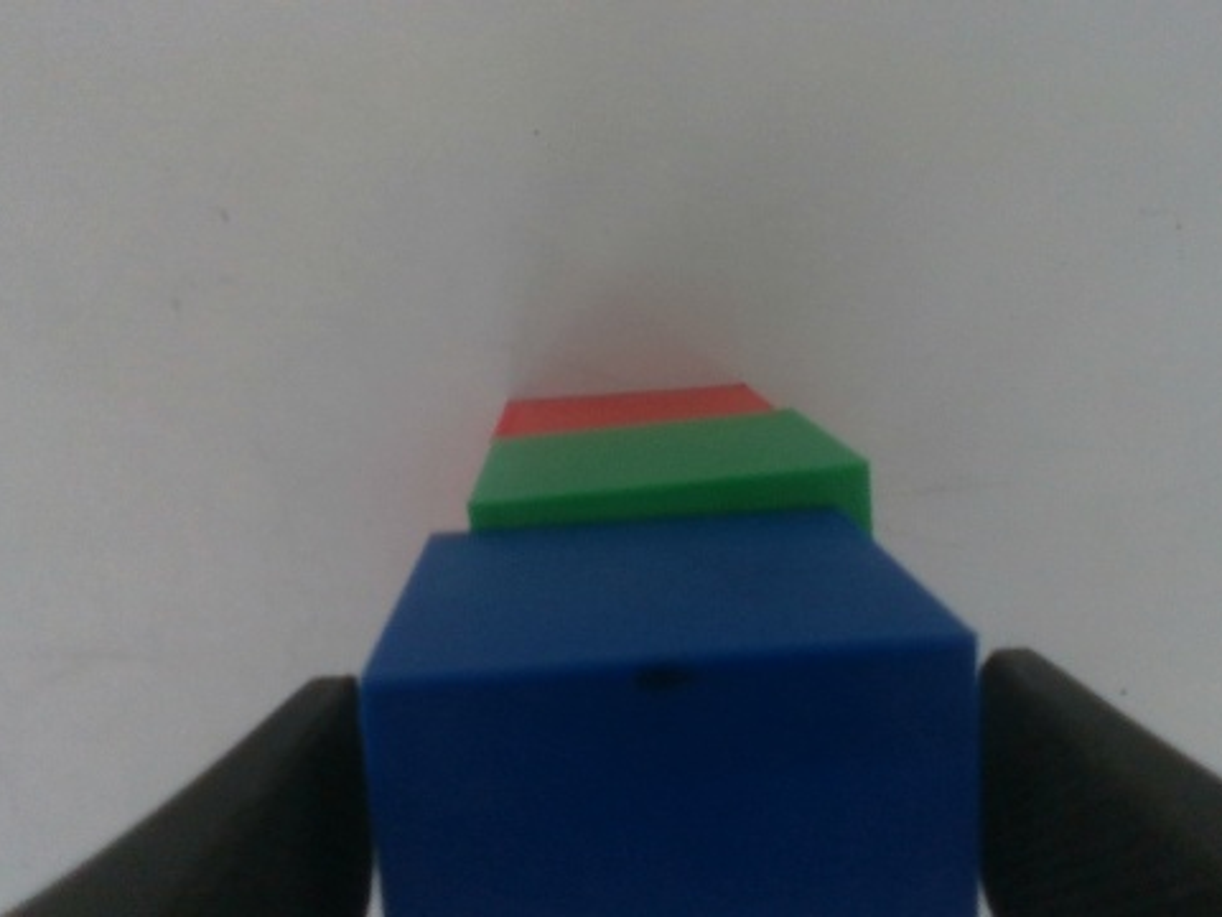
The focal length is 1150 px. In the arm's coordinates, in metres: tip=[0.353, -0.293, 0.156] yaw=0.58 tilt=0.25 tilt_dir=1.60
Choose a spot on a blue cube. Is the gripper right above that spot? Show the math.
Blue cube: pixel (668, 739)
Spot straight below the gripper: (684, 759)
Gap right in the picture ~ -0.002 m
Gap up in the picture ~ 0.004 m
Picture right, in the arm's axes = (cos(yaw), sin(yaw)) = (cos(0.58), sin(0.58)) = (0.836, 0.548)
Picture up, in the arm's axes = (-sin(yaw), cos(yaw)) = (-0.548, 0.836)
Move = gap right * picture right + gap up * picture up = -0.002 * (0.836, 0.548) + 0.004 * (-0.548, 0.836) = (-0.004, 0.002) m
Goal = tip + move = (0.353, -0.293) + (-0.004, 0.002) = (0.349, -0.291) m
Length of the move = sqrt((-0.004)**2 + 0.002**2) = 0.004 m
Lined up (within 0.02 m)? 0.004 < 0.02, so yes
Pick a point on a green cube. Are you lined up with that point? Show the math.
Green cube: pixel (673, 472)
Spot straight below the gripper: (684, 759)
Gap right in the picture ~ 0.009 m
Gap up in the picture ~ 0.019 m
Picture right, in the arm's axes = (cos(yaw), sin(yaw)) = (cos(0.58), sin(0.58)) = (0.836, 0.548)
Picture up, in the arm's axes = (-sin(yaw), cos(yaw)) = (-0.548, 0.836)
Move = gap right * picture right + gap up * picture up = 0.009 * (0.836, 0.548) + 0.019 * (-0.548, 0.836) = (-0.003, 0.021) m
Goal = tip + move = (0.353, -0.293) + (-0.003, 0.021) = (0.350, -0.272) m
Length of the move = sqrt((-0.003)**2 + 0.021**2) = 0.021 m
Lined up (within 0.02 m)? 0.021 >= 0.02, so no
